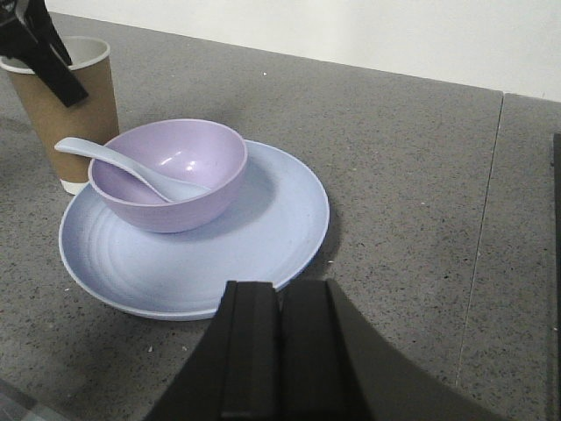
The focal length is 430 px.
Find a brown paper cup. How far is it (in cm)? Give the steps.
Location: (90, 120)
Edge pixels: (34, 127), (112, 87)
Size in the image = sqrt((112 - 34)^2 + (127 - 87)^2) = 88 px
True size: about 7.6 cm
Distance = focal length * true size / size in the image = 430 * 7.6 / 88 = 37.1 cm
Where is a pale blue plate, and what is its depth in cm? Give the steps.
Location: (168, 276)
Edge pixels: (69, 273), (327, 201)
Size in the image = sqrt((327 - 69)^2 + (273 - 201)^2) = 268 px
True size: about 20.6 cm
Distance = focal length * true size / size in the image = 430 * 20.6 / 268 = 33.1 cm
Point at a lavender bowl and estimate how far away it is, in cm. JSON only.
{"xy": [203, 153], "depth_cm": 42.4}
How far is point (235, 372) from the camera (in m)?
0.08
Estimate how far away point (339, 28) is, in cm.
66.1
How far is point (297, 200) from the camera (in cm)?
40.1
